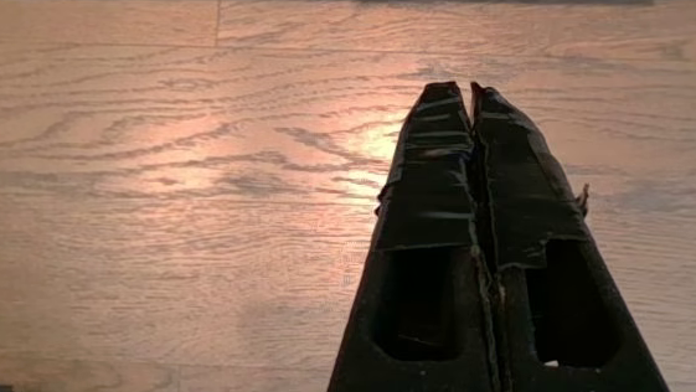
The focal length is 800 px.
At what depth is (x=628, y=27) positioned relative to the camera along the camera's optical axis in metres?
0.659

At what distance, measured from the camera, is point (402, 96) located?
2.177ft

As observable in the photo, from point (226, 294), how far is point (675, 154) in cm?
38.2

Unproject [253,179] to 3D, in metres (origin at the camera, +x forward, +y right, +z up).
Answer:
(0.663, -0.077, 0.015)

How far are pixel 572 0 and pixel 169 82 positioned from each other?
35.1cm

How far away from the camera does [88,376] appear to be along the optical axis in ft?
2.123

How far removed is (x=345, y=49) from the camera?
67.5 cm

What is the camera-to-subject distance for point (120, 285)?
65.7cm

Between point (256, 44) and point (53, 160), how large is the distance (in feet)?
0.636

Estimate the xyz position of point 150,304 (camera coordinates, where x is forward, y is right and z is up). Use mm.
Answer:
(653, -157, -86)

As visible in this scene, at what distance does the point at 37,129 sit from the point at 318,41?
0.247 metres

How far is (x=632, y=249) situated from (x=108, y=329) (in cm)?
42.3

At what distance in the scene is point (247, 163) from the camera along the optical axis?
0.665m

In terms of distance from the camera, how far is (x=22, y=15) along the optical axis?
0.699 meters

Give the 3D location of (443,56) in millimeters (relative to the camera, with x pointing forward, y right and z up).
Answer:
(667, 81, 119)

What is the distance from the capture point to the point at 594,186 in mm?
640

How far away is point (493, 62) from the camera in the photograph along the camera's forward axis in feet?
2.175

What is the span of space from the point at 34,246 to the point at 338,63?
0.290 meters
